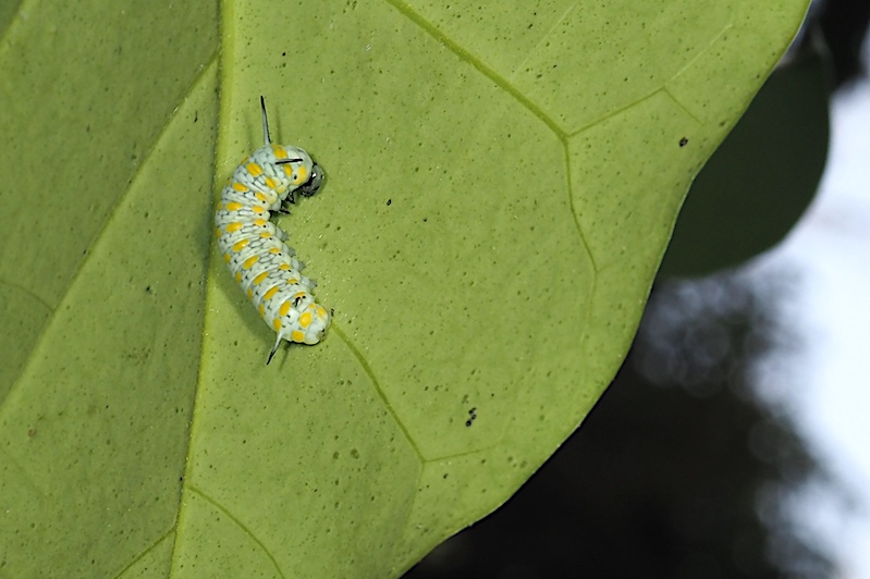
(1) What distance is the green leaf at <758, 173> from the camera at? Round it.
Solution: roughly 17cm
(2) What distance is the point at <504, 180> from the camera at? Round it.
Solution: roughly 11cm
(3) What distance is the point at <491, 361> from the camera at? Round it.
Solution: roughly 11cm
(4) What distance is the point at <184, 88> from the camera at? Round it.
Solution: roughly 11cm
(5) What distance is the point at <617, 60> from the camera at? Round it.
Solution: roughly 11cm
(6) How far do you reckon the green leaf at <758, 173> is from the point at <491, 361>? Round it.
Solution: roughly 7cm
